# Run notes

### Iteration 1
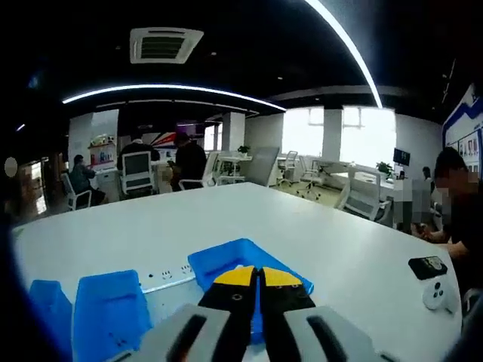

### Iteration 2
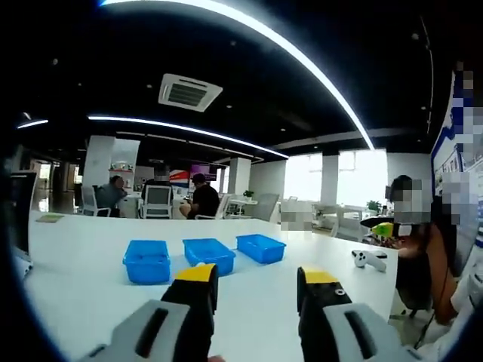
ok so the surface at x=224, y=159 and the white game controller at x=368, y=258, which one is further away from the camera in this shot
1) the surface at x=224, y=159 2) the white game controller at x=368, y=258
1
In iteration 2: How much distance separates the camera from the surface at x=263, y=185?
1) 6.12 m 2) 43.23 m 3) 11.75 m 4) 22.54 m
1
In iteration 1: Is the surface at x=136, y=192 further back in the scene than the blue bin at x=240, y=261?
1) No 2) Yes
2
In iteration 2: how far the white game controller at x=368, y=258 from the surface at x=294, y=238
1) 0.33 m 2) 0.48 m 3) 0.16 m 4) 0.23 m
2
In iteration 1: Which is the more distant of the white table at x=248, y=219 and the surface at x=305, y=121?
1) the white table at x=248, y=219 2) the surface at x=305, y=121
2
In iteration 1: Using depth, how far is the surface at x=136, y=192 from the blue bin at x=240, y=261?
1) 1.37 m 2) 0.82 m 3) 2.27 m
3
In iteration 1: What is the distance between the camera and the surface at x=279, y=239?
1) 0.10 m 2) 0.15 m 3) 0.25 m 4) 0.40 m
4
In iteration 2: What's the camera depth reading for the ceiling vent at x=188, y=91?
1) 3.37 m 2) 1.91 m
2
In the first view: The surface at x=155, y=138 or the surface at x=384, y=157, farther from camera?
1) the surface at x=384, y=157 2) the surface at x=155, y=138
2
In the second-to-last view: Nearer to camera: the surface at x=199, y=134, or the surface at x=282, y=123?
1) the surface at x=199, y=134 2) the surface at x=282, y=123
1
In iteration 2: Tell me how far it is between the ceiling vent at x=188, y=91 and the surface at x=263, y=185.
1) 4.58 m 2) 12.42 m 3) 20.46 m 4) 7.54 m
1
